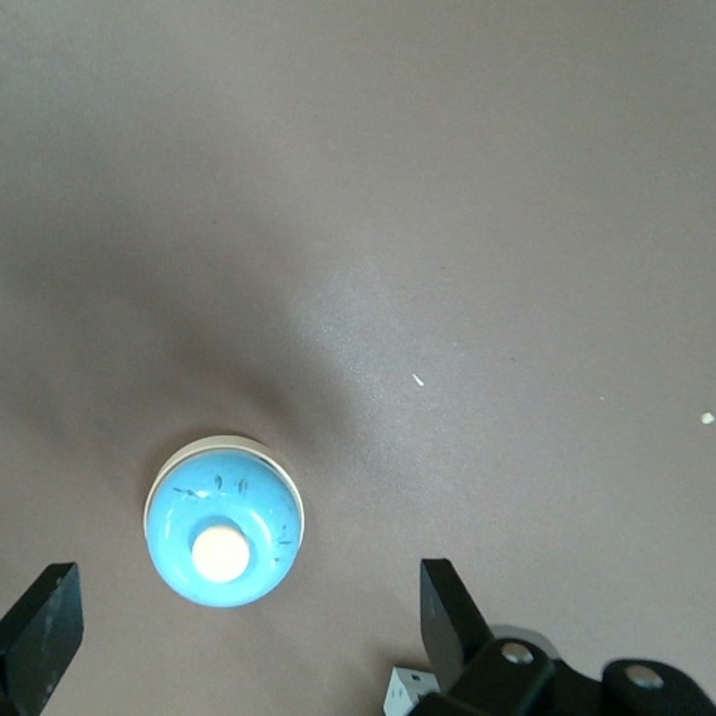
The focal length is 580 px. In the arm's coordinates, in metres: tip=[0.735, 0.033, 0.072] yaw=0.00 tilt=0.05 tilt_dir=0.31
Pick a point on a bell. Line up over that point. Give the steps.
Bell: pixel (224, 522)
Spot straight below the gripper: (251, 519)
Error right in the image ≈ -0.009 m
Error up in the image ≈ -0.001 m
Image right, in the arm's axes = (cos(yaw), sin(yaw)) = (cos(0.00), sin(0.00)) = (1.000, 0.000)
Image up, in the arm's axes = (-sin(yaw), cos(yaw)) = (0.000, 1.000)
Move = error right × image right + error up × image up = -0.009 × (1.000, 0.000) + (-0.001) × (0.000, 1.000) = (-0.009, -0.001) m
Goal = tip + move = (0.735, 0.033) + (-0.009, -0.001) = (0.726, 0.032) m
Length of the move = √((-0.009)² + (-0.001)²) = 0.009 m
Lined up before the move (within 0.02 m)? 0.009 < 0.02, so yes
